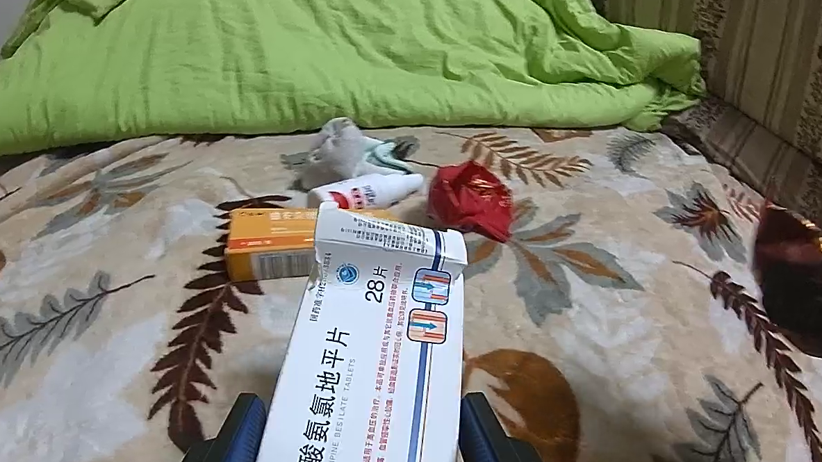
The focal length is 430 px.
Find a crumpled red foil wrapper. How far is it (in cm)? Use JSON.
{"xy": [470, 198], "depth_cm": 28.6}
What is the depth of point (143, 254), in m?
0.250
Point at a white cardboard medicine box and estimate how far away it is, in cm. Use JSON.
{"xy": [365, 420], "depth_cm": 10.8}
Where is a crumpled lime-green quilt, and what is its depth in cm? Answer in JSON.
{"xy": [296, 24], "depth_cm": 46.4}
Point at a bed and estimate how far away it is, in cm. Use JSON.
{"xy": [17, 385], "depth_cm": 17.0}
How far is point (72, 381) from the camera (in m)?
0.175
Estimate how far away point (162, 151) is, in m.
0.411
